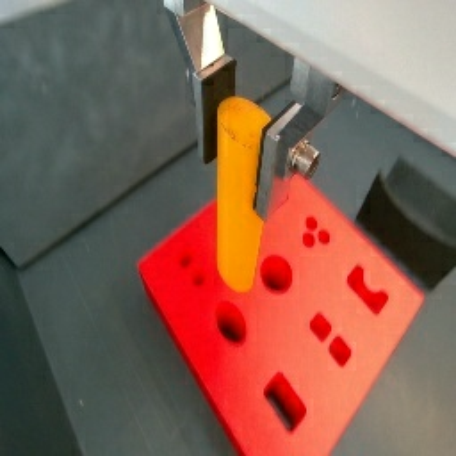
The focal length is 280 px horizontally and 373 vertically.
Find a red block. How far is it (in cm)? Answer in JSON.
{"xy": [287, 364], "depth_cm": 27.0}
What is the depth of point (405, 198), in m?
0.427
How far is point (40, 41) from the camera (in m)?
0.357
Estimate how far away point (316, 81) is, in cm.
10.4
